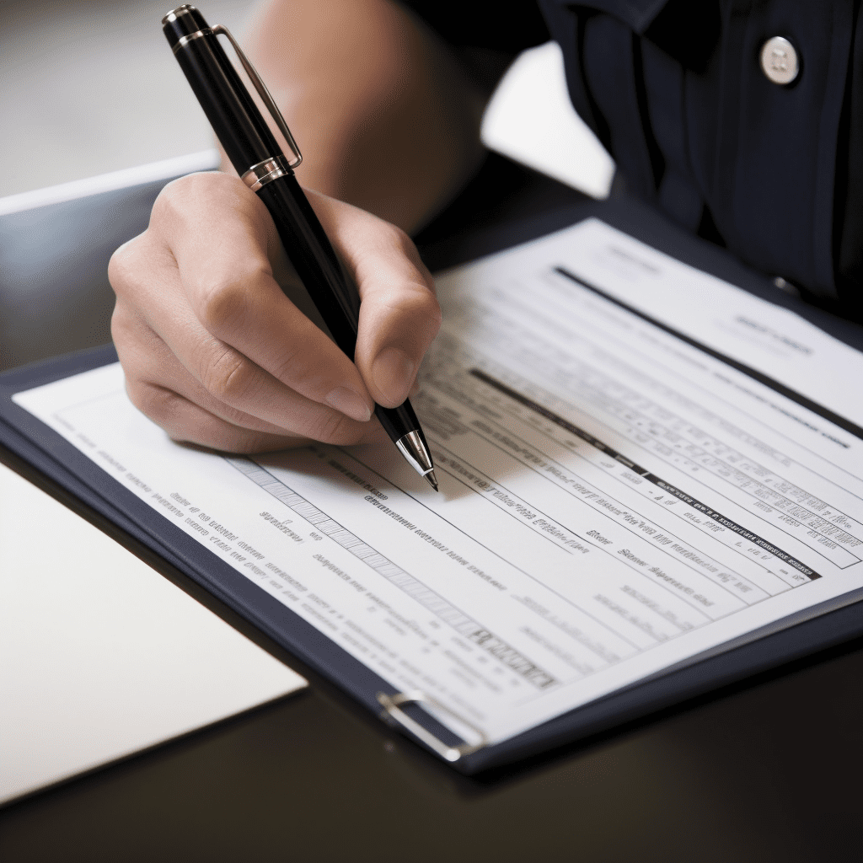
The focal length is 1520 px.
Q: Say the depth of the pen seen at (280, 195). Use centimetres. No need to be exact.
A: About 38 centimeters
Q: Say the depth of the clipboard clip seen at (424, 732). Use centimetres. No need to be exact.
A: About 30 centimeters
Q: Say the depth of the spot at (570, 479). Use centimetres. No need to be exact.
A: About 37 centimeters
Q: Say the depth of the pen clip seen at (261, 93). Use centimetres. No need to be exact.
A: About 40 centimeters
Q: Say the depth of the spot at (377, 525). Use centimetres. No need to be exact.
A: About 35 centimeters
Q: Say the depth of the spot at (661, 507). Use centimetres. No need to be exact.
A: About 36 centimeters
Q: Depth reading at the spot at (314, 104)? Use centimetres. No need to be exact.
A: About 49 centimeters
